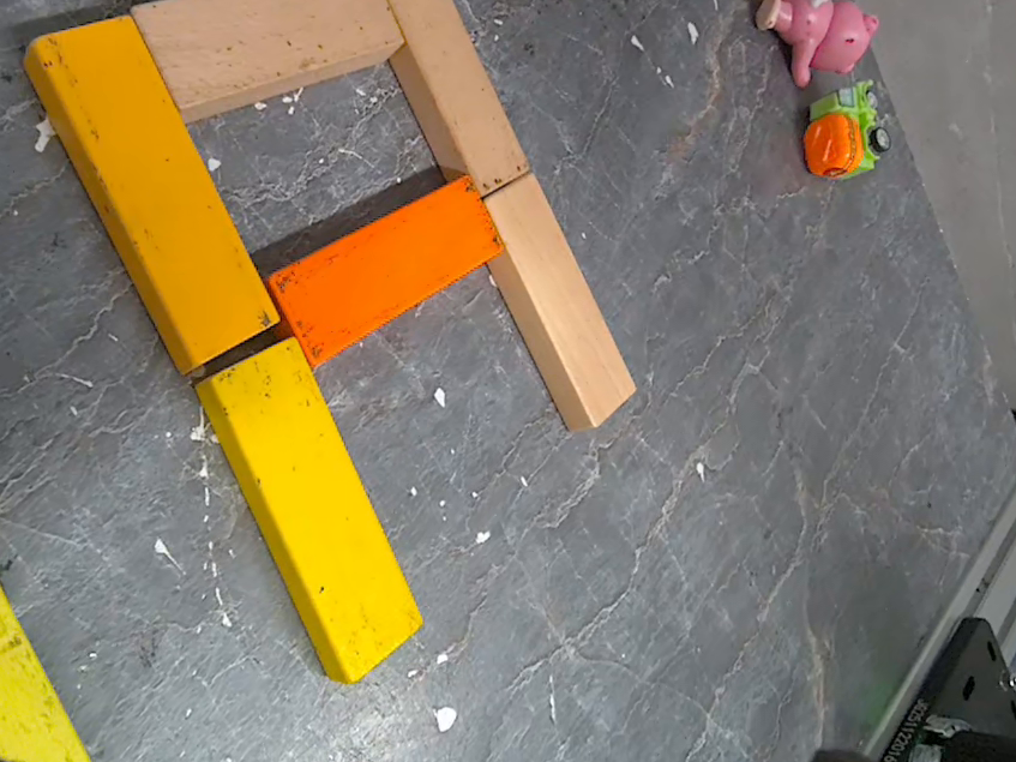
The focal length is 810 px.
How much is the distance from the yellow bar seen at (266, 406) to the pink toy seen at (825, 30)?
Roughly 37.7 cm.
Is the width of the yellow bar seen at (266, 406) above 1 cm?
Yes.
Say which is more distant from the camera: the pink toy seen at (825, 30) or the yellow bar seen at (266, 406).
The pink toy.
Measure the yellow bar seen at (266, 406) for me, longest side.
Roughly 8.9 cm.
